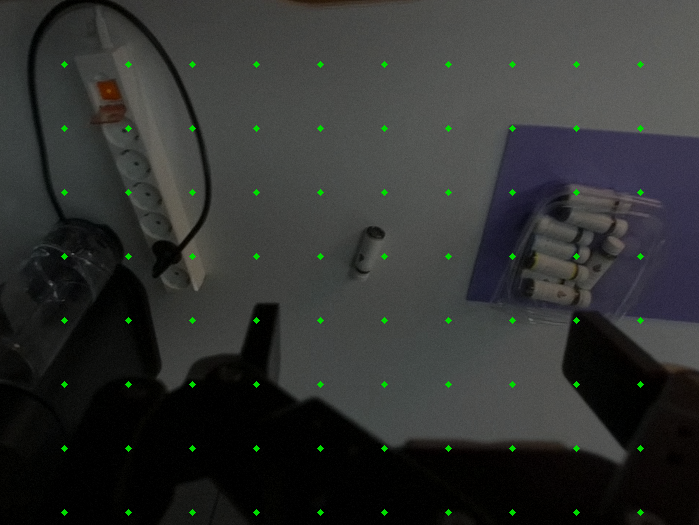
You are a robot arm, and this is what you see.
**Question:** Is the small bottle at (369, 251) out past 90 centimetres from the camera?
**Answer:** no

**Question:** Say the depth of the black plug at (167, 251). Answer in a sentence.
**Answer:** The range from the camera to the black plug at (167, 251) is 69.0 centimetres.

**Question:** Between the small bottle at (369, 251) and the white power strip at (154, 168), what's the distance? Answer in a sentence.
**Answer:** The real-world distance between the small bottle at (369, 251) and the white power strip at (154, 168) is approximately 28.3 centimetres.

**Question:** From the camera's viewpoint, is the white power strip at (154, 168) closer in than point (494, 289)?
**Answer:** yes

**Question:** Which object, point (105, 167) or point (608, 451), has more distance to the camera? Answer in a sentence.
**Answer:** For point (105, 167) versus point (608, 451), the deeper object is point (608, 451).

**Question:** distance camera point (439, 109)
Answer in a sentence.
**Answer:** In this image, the depth of point (439, 109) is roughly 59.8 centimetres.

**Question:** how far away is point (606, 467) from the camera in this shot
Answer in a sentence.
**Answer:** Looking through the camera, point (606, 467) is about 9.4 centimetres away.

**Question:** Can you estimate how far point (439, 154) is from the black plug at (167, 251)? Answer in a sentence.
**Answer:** In the real scene, the black plug at (167, 251) and point (439, 154) are separated by 36.6 centimetres, point to point.

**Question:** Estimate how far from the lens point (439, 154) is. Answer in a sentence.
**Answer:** Point (439, 154) sits 62.9 centimetres from the camera.

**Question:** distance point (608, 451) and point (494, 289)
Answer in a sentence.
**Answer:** Point (608, 451) and point (494, 289) sit about 44.0 centimetres from each other.

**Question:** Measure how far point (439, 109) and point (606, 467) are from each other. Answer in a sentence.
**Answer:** Point (606, 467) lies at a distance from point (439, 109) of about 54.6 centimetres.

